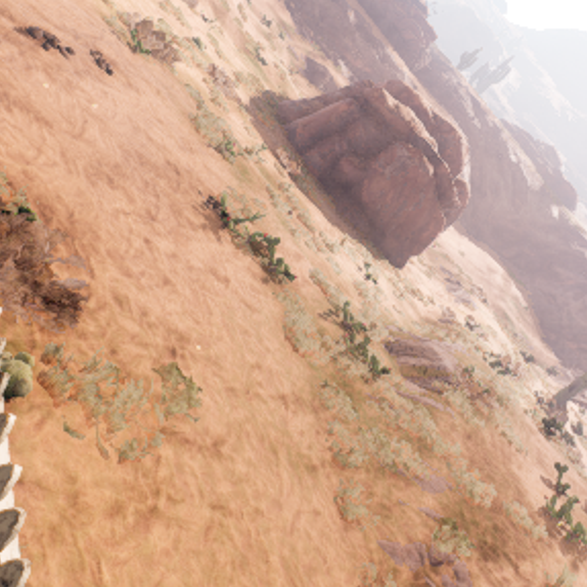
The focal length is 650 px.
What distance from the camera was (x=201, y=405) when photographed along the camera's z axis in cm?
701

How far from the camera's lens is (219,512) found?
6.40 meters

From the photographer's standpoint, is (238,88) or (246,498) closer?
(246,498)

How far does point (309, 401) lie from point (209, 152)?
5.85 m

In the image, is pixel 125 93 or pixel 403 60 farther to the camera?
pixel 403 60

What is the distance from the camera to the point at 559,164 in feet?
202

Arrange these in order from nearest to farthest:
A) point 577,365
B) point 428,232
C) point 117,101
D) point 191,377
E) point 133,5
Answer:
point 191,377 < point 117,101 < point 133,5 < point 428,232 < point 577,365

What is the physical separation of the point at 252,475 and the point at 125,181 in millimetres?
4178

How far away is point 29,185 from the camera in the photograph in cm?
708

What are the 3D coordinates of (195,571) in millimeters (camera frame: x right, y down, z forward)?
(-678, 2038, 5692)

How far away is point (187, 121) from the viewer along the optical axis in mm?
13066

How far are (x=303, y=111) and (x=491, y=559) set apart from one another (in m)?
19.8

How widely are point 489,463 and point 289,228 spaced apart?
637 centimetres

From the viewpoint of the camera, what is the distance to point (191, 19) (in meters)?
22.5

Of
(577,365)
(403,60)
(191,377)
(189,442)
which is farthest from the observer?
(403,60)

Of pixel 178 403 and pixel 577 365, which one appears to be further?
pixel 577 365

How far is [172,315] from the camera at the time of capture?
25.7 ft

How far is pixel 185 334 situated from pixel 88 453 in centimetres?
238

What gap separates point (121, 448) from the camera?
5.86 m

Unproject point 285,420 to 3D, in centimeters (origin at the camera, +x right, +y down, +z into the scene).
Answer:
(-3, 146, 856)

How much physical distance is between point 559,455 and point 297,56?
3203 centimetres

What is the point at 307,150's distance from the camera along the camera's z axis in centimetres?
2359

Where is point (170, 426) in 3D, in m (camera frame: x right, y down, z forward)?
(-1.05, 1.12, 6.55)
